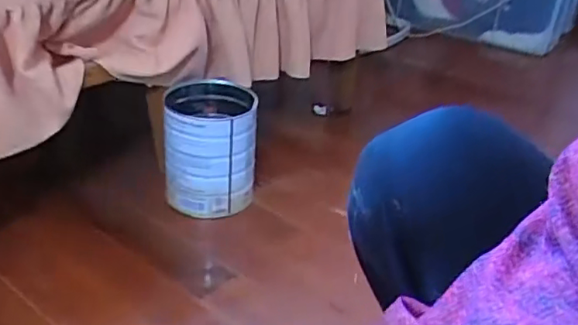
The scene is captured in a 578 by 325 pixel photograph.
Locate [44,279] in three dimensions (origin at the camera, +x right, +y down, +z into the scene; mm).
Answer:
(-322, 154, 765)

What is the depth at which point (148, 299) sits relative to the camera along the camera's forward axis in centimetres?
77.3

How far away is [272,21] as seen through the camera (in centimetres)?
102.0

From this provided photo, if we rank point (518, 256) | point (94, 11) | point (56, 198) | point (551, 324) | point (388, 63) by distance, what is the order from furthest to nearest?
point (388, 63) → point (56, 198) → point (94, 11) → point (518, 256) → point (551, 324)

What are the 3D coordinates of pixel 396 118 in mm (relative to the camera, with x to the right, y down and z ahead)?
(300, -123, 1628)

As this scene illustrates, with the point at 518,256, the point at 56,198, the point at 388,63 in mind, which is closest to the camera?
the point at 518,256

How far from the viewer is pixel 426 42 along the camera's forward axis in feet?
5.45

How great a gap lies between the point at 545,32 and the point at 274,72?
933 millimetres

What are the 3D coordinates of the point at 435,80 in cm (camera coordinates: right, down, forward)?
(41.9, -23.3, 166.1)

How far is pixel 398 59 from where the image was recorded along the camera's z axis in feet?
5.28

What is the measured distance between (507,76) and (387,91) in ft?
1.21

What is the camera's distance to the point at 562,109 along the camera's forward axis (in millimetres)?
1365

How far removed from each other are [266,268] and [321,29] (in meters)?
0.48

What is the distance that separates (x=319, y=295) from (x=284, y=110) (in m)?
0.48

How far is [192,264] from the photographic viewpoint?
0.83m

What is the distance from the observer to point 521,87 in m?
1.65

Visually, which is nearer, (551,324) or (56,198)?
(551,324)

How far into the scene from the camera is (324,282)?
0.80 m

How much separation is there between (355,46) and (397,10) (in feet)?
2.19

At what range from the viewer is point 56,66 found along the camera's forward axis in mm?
795

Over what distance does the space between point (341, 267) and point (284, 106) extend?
0.42 metres

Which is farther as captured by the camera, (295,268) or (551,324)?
(295,268)
